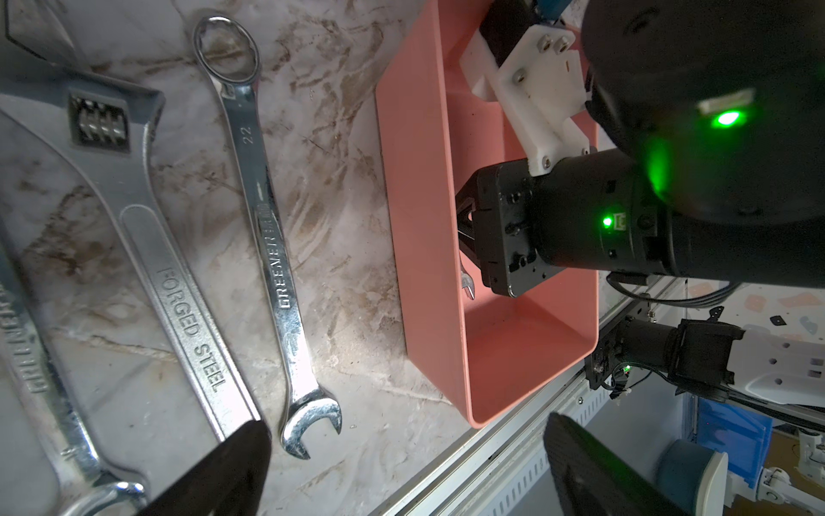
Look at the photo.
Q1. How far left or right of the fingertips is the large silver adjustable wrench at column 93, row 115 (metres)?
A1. It comes to 0.143 m to the left.

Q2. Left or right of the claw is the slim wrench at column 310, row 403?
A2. For the slim wrench at column 310, row 403, it's left.

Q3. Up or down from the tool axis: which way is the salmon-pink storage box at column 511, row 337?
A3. It's down in the gripper's frame.

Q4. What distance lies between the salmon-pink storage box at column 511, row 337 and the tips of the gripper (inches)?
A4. About 8.3 in straight-line.

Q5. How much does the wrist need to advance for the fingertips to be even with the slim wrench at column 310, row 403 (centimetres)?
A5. Estimated 7.9 cm.

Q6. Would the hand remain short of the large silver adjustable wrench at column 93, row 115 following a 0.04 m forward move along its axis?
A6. Yep

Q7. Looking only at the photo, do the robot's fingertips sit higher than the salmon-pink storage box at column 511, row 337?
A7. Nope.

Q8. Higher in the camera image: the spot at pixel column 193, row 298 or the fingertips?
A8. The spot at pixel column 193, row 298 is higher in the camera image.

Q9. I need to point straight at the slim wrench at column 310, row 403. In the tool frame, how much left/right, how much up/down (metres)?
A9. Move the gripper 0.068 m to the left and 0.085 m down.

